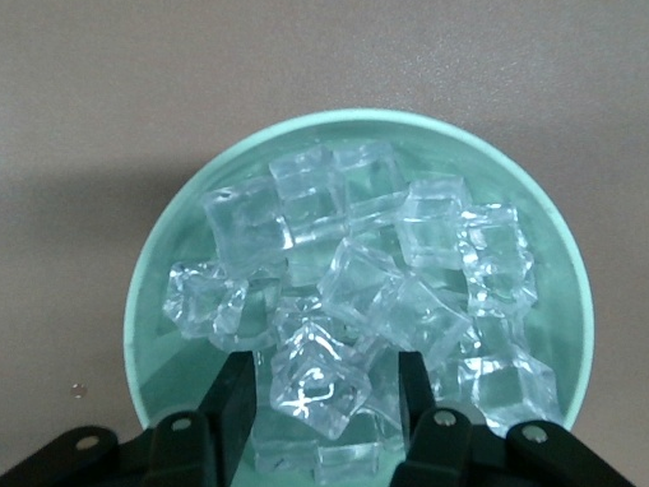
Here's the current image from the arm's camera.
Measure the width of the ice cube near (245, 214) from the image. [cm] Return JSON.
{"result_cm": 2}
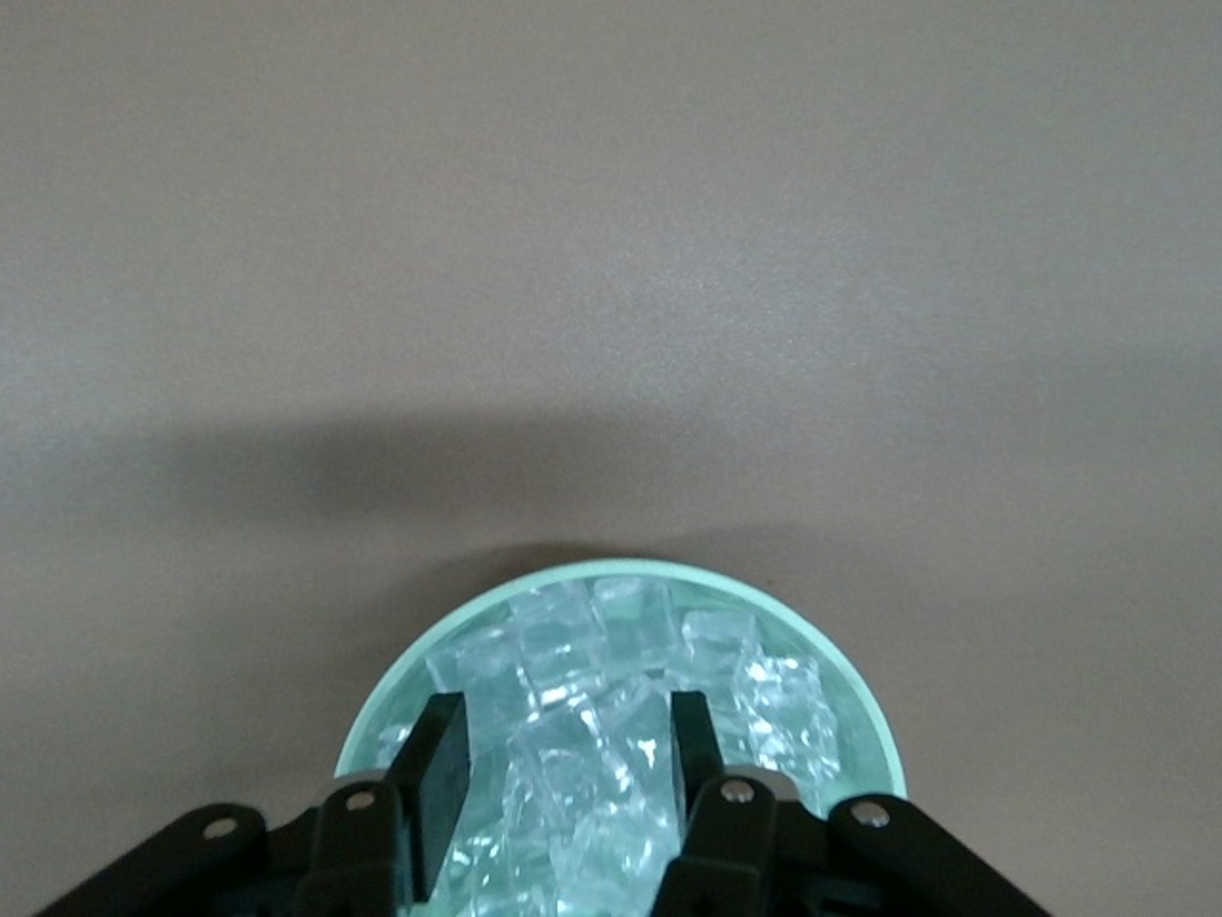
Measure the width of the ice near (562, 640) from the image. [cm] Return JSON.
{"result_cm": 2}
